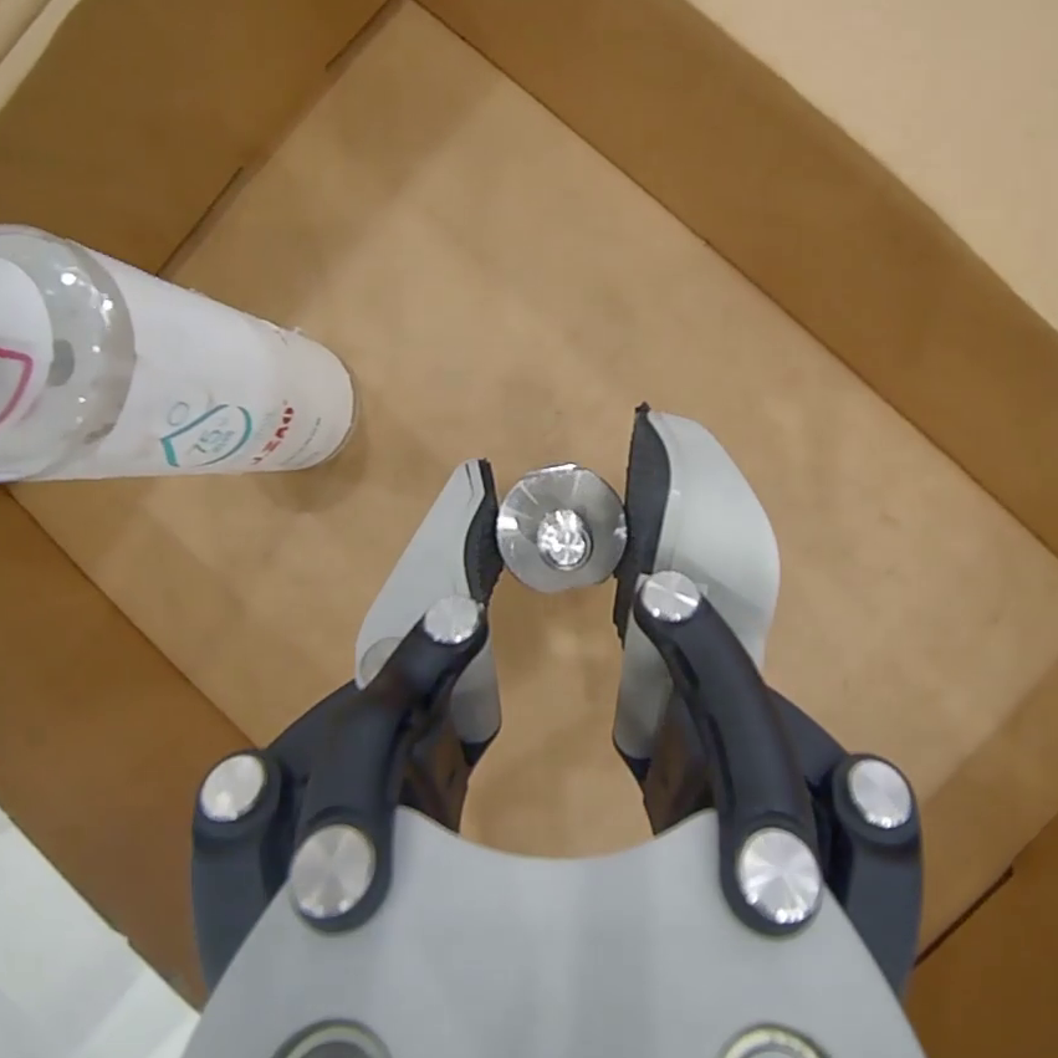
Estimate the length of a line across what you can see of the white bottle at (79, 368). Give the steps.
Real size ≈ 3.7 cm
Edges: (79, 477), (81, 246)
Size in pixels = √((81 − 79)² + (477 − 246)²) = 231 px
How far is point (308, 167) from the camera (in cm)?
17.6
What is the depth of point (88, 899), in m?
0.114
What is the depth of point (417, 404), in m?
0.175
